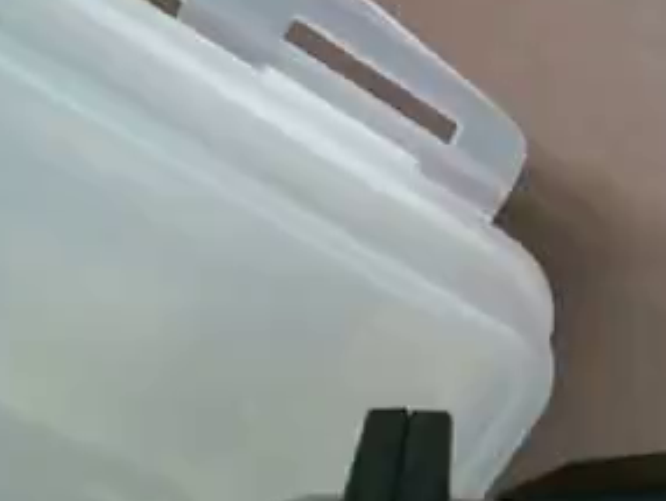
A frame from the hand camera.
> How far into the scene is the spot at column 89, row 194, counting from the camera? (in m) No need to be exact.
0.26 metres.
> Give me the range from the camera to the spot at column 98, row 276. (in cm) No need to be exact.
27 centimetres.
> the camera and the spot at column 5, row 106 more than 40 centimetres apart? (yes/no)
No.
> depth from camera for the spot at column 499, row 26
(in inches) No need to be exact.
11 inches.
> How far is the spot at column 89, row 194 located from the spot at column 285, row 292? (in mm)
60 millimetres.
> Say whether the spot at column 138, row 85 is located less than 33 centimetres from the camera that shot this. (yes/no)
Yes.
